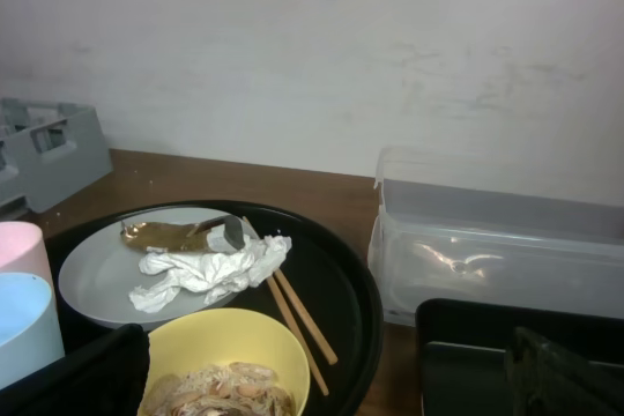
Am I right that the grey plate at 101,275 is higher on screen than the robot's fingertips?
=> yep
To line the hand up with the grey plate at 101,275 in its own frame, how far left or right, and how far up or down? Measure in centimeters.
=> left: 22.3 centimeters / down: 14.3 centimeters
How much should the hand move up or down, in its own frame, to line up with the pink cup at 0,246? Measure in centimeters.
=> down: 7.5 centimeters
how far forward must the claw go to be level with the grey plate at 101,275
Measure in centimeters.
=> 23.5 centimeters
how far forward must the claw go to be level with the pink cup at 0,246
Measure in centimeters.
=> 17.4 centimeters
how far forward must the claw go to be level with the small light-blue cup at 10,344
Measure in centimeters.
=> 7.7 centimeters
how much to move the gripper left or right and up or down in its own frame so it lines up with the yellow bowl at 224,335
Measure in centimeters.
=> left: 7.4 centimeters / down: 12.7 centimeters
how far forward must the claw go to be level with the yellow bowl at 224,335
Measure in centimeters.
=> 13.7 centimeters
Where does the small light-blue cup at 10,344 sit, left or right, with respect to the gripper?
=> left
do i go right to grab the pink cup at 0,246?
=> nope
